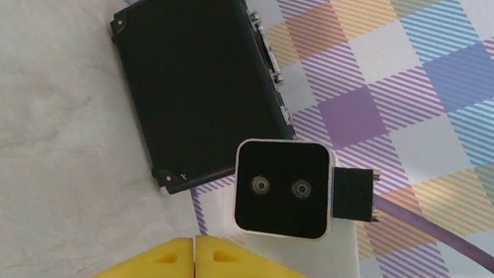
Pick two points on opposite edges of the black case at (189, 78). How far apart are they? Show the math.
Actual size ≈ 21.2 cm
Edges: (132, 96), (268, 54)
Apparent size = √((268 - 132)² + (96 - 54)²) = 142 px
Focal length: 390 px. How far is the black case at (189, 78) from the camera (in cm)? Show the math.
Distance = focal length · actual size / apparent size = 390 · 21.2 / 142 = 58.2 cm
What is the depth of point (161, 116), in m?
0.574
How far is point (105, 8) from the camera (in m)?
0.649
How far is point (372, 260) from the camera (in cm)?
60.0
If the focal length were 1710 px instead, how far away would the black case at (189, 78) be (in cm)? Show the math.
Distance = focal length · actual size / apparent size = 1710 · 21.2 / 142 = 255.3 cm
